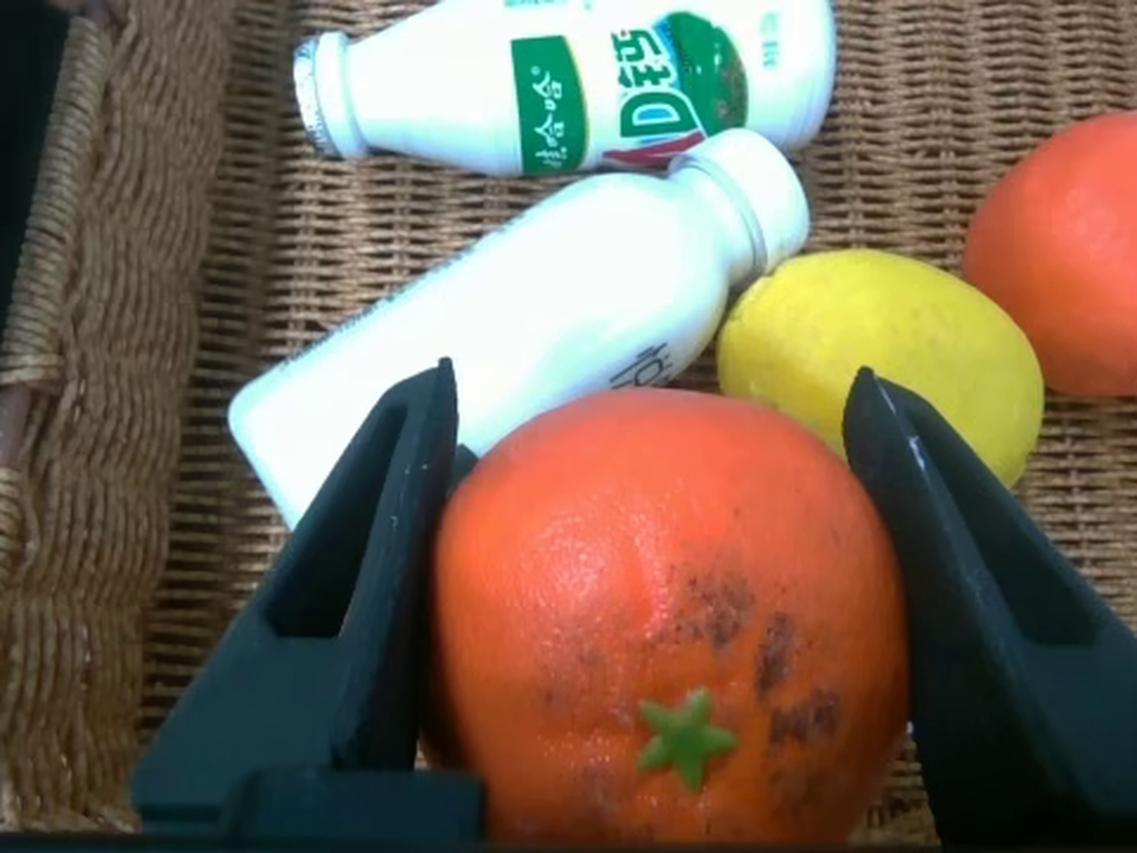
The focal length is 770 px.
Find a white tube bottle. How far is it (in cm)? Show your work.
Location: (498, 86)
Edges: (297, 87), (832, 87)
Size in pixels = 832 − 297 = 535 px
Physical size ≈ 14.5 cm
Depth = focal length × physical size ÷ size in pixels = 770 × 14.5 ÷ 535 = 20.9 cm
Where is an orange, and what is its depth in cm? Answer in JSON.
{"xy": [669, 697], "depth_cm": 8.4}
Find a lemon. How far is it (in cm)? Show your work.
Location: (851, 309)
Edges: (724, 327), (1041, 386)
Size in pixels = √((1041 − 724)² + (386 − 327)²) = 322 px
Physical size ≈ 7.5 cm
Depth = focal length × physical size ÷ size in pixels = 770 × 7.5 ÷ 322 = 17.9 cm
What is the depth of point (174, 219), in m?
0.21
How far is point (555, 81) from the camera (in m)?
0.20
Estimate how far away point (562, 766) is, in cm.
8.5
